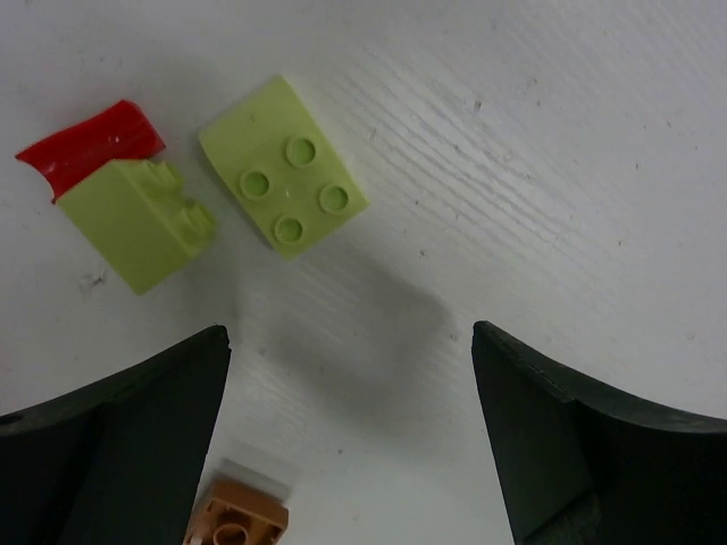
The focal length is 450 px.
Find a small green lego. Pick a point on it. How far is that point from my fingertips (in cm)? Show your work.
Where the fingertips would meet: pixel (350, 333), depth ≈ 14.9 cm
Small green lego: pixel (266, 148), depth ≈ 12.7 cm
Ahead = object depth - fingertip depth = 12.7 - 14.9 = -2.2 cm
Right of the fingertips ≈ -2.3 cm
Down from the fingertips ≈ -5.5 cm
Straight-line distance = sqrt(ahead^2 + right^2 + down^2) = sqrt((-2.2)^2 + (-2.3)^2 + (-5.5)^2) = 6.4 cm
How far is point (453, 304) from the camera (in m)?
0.167
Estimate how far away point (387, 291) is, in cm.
16.2
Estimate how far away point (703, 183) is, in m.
0.166
